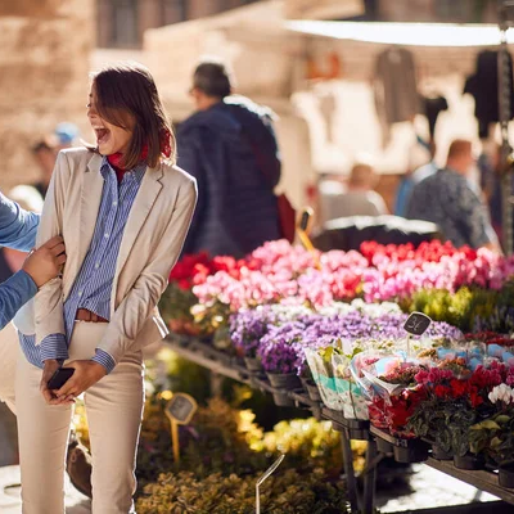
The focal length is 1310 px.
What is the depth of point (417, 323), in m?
4.180
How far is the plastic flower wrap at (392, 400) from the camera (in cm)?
414.1
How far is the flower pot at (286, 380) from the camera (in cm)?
509.4
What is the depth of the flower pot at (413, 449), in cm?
404.7
